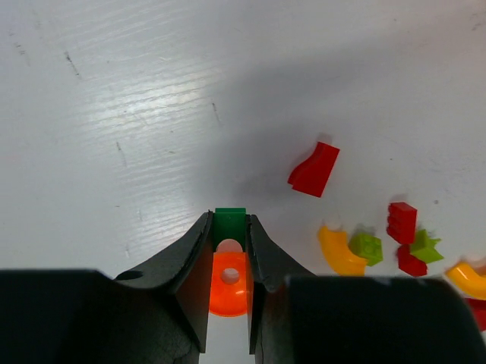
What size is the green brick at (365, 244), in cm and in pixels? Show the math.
Actual size ~ 2.2 cm
Opposite edges: (355, 236), (381, 259)
Size in the image = sqrt((381 - 355)**2 + (259 - 236)**2) = 35 px
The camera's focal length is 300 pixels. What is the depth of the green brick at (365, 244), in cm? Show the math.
Distance from the camera = focal length * actual size / size in the image = 300 * 2.2 / 35 = 18.9 cm
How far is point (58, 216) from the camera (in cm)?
19.2
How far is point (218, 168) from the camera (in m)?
0.190
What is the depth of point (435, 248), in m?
0.214
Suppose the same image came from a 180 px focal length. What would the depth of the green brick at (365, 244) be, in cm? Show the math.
Distance from the camera = focal length * actual size / size in the image = 180 * 2.2 / 35 = 11.3 cm
